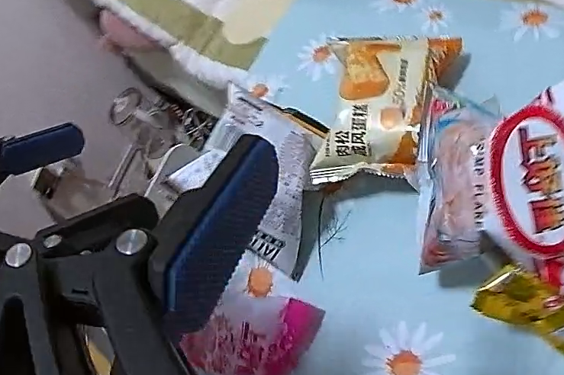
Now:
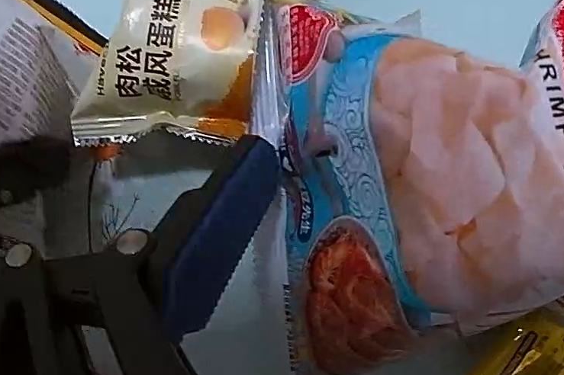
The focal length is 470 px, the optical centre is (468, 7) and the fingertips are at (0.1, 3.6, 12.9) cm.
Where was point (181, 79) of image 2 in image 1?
[371, 145]
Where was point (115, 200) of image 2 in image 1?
[336, 214]
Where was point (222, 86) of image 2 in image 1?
[393, 147]
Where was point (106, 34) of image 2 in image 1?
[328, 125]
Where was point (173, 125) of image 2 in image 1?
[368, 168]
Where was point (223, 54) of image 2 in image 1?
[392, 131]
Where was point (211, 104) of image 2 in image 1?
[388, 156]
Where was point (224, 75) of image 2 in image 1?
[394, 141]
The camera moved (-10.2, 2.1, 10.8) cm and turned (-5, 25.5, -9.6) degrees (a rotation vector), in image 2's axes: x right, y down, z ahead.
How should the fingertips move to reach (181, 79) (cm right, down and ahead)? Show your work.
In image 1: (371, 145)
Lens distortion: too large to triangulate
Depth by eye ≈ 13.0 cm
Right of the camera ≈ -9.3 cm
Down from the camera ≈ 2.3 cm
Offset = (right, down, depth) - fingertips = (-9.3, 2.3, 13.0) - (0.1, 3.6, 12.9) = (-9.4, -1.3, 0.1) cm
If I closed now, would that point be between the fingertips? no
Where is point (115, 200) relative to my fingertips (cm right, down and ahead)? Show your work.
In image 1: (336, 214)
Lens distortion: too large to triangulate
Depth by eye ≈ 13.7 cm
Right of the camera ≈ -14.2 cm
Down from the camera ≈ 7.8 cm
Offset = (right, down, depth) - fingertips = (-14.2, 7.8, 13.7) - (0.1, 3.6, 12.9) = (-14.3, 4.2, 0.8) cm
If I closed now, would that point be between the fingertips? no
